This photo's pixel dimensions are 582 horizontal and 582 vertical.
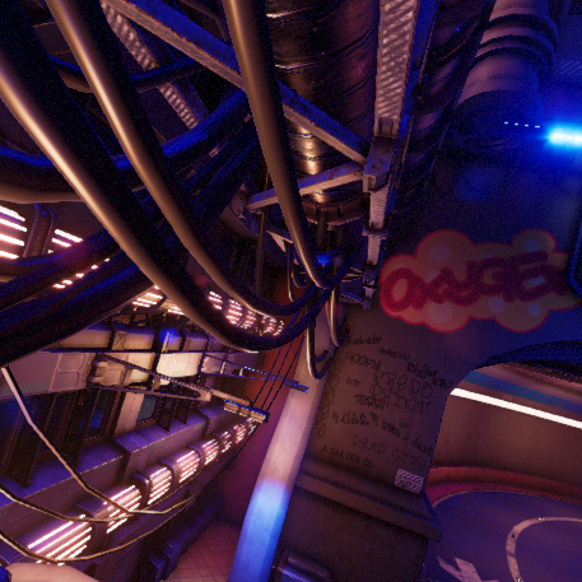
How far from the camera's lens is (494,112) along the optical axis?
13470 mm

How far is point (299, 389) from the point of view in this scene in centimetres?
1111

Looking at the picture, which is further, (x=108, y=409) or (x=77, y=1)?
(x=108, y=409)

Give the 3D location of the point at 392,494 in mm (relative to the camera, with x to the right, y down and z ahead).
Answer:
(3682, 7514, 15374)

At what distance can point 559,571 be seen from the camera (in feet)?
84.0

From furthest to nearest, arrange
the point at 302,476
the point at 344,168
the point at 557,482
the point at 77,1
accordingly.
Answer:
the point at 557,482 > the point at 302,476 > the point at 344,168 > the point at 77,1

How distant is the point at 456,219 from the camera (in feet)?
54.6

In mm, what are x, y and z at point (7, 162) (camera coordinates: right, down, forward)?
(-1029, -465, 1392)

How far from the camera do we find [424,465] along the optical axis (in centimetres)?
1552

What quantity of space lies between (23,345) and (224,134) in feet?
7.09

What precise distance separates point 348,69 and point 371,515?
50.5 feet

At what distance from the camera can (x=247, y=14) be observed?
127cm

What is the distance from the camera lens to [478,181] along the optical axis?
54.9ft

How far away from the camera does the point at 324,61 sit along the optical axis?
9.96ft

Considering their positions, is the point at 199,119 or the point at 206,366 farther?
the point at 206,366

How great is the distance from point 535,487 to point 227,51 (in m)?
56.8

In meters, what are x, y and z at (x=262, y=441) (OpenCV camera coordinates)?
(-1.35, 6.88, 18.58)

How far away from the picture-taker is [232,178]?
9.58 feet

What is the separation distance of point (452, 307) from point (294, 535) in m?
10.5

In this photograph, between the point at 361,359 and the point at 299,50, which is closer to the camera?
the point at 299,50

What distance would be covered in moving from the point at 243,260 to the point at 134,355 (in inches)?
275

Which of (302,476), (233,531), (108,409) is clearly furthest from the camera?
(233,531)

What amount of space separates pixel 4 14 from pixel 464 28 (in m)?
6.94
